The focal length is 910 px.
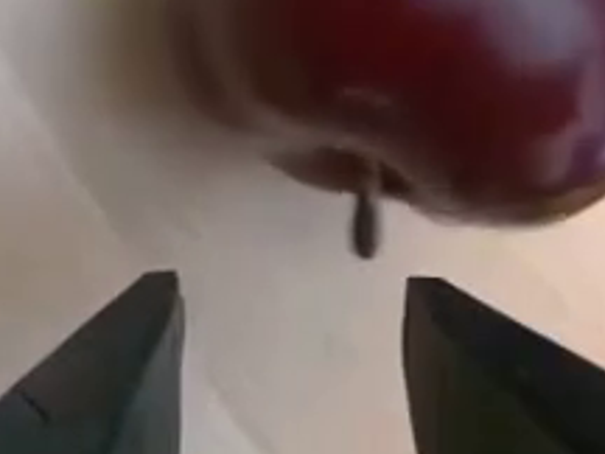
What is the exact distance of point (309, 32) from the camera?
101 mm

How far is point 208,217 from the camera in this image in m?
0.155

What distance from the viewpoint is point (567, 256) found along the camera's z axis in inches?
7.73

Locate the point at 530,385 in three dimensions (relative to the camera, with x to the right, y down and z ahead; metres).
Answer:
(0.019, 0.013, 0.082)

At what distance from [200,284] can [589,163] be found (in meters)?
0.071

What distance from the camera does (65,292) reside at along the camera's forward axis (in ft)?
0.474

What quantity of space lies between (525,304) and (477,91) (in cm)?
9.8

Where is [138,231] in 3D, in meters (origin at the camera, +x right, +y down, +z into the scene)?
(-0.027, 0.001, 0.149)

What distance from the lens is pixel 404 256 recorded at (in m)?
0.176

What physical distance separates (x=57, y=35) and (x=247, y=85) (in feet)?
0.141

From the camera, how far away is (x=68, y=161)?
5.57 inches

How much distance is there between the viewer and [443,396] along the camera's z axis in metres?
0.094

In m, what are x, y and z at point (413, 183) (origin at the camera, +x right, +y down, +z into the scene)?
(0.013, -0.006, 0.115)

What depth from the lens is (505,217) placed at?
0.115 m

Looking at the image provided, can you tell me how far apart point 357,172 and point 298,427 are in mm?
66

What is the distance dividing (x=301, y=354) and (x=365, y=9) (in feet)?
0.272

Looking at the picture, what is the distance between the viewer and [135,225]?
5.86 inches

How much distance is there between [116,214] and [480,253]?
0.076 m
